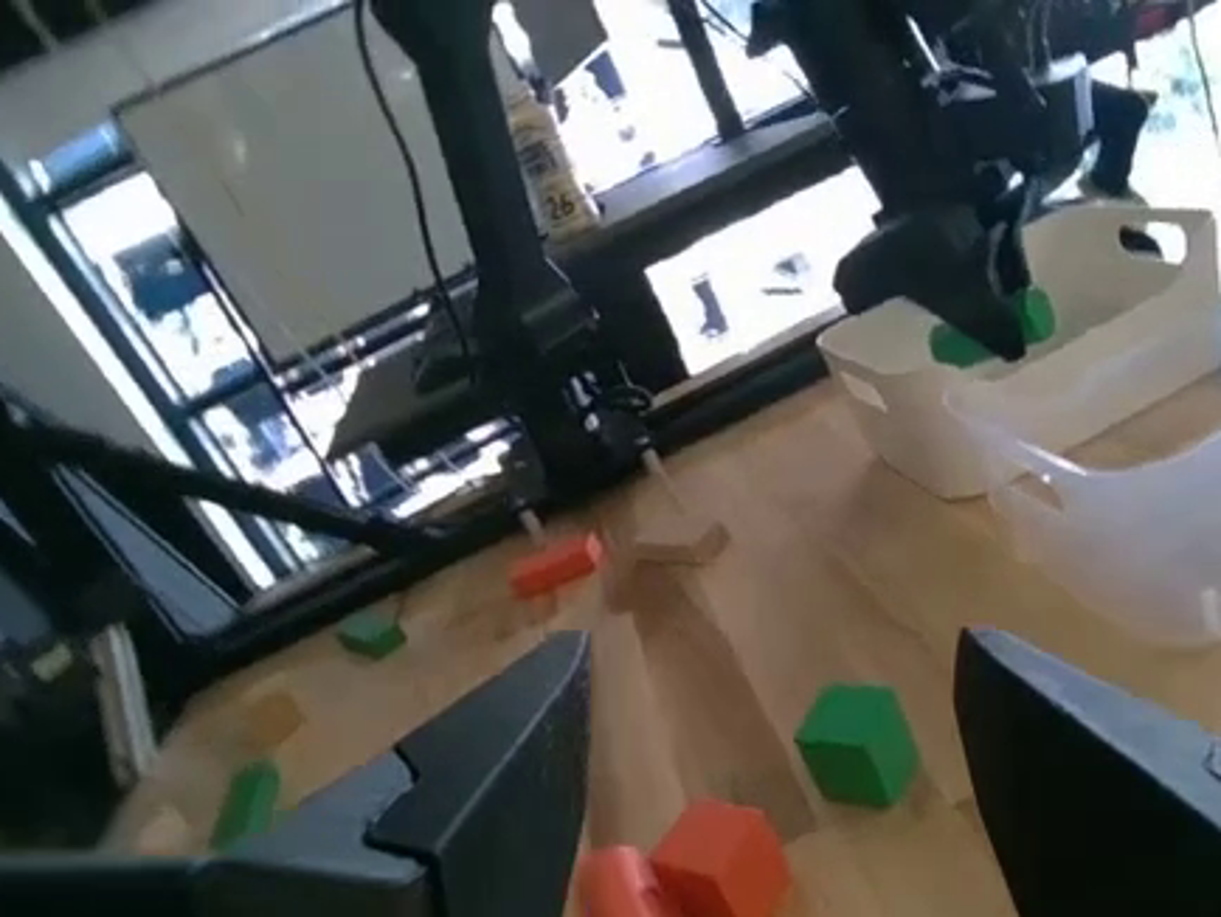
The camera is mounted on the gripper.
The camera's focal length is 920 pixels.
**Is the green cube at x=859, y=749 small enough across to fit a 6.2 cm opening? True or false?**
true

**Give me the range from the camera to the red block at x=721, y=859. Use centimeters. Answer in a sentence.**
In camera coordinates, the red block at x=721, y=859 has a depth of 29.4 cm.

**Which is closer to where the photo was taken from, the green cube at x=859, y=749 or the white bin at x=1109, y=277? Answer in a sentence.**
Weighing the green cube at x=859, y=749 against the white bin at x=1109, y=277 for camera distance, the nearer is the green cube.

